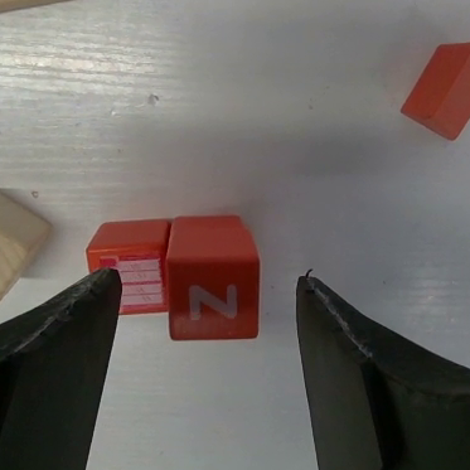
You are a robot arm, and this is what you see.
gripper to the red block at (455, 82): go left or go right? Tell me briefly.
Right, I think.
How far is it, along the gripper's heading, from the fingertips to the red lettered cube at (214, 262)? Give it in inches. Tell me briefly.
0.3 in ahead.
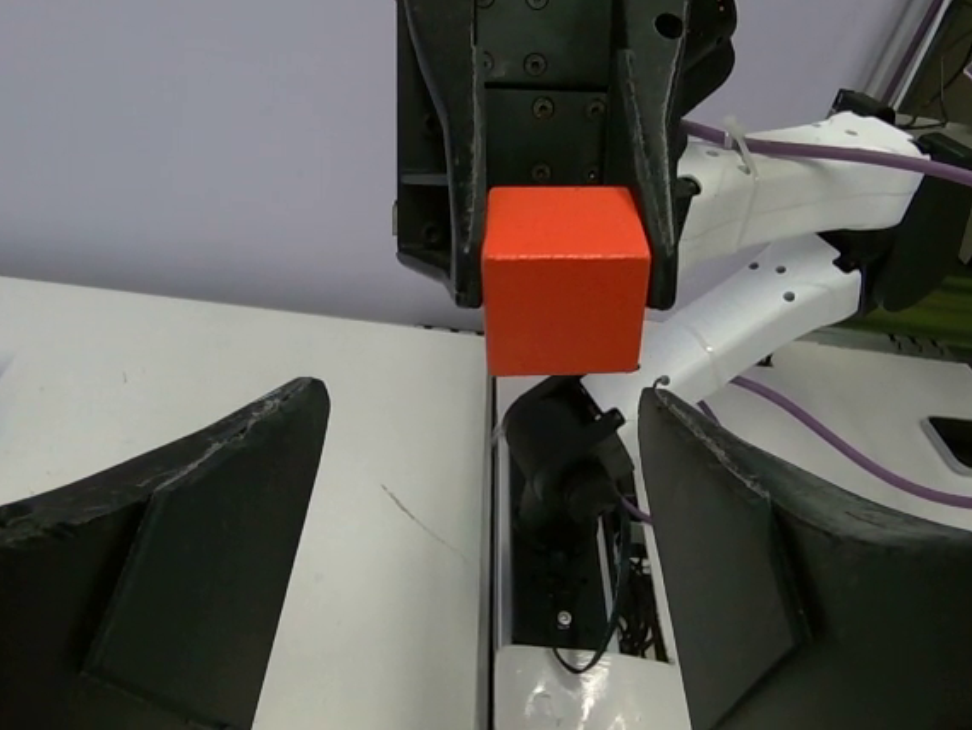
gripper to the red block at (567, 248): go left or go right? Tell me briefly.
Right, I think.
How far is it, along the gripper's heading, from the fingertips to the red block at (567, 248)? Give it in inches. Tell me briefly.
0.3 in ahead.
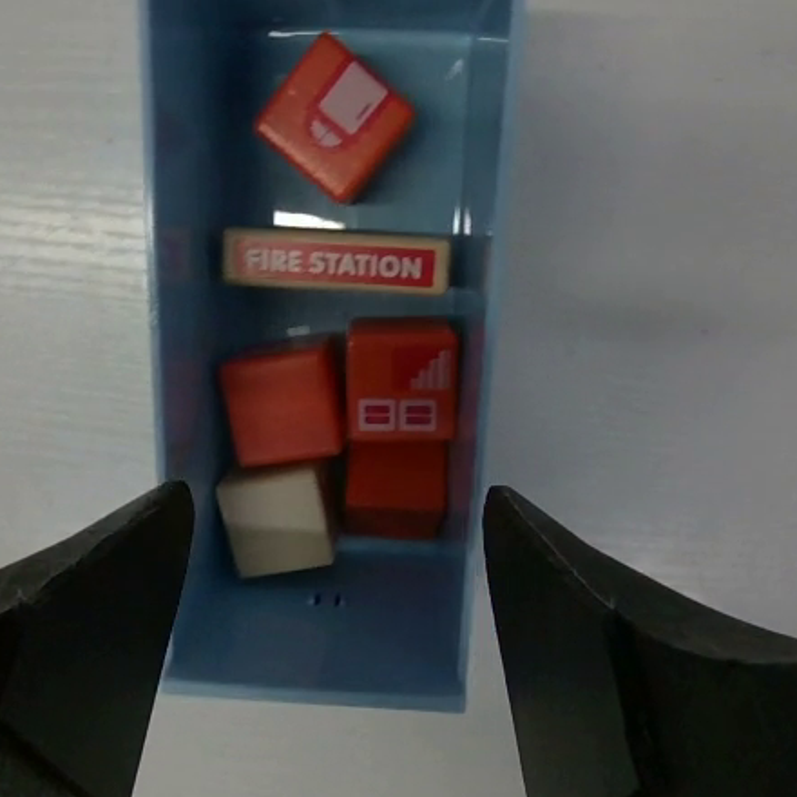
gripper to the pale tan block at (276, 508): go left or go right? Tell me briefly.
Left, I think.
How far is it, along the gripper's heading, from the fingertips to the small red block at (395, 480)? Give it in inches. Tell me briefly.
1.5 in ahead.
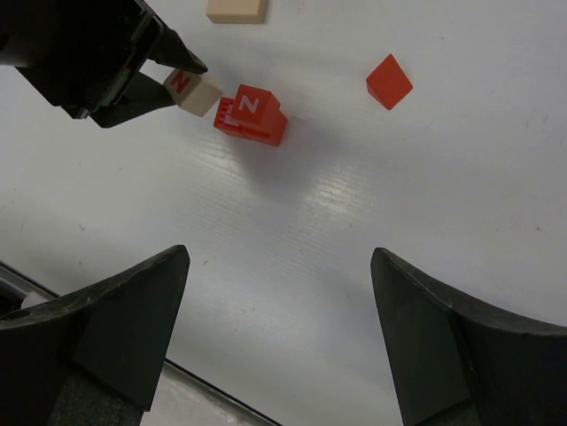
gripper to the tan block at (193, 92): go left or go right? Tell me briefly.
Left, I think.
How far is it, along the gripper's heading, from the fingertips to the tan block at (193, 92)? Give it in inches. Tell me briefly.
6.6 in ahead.
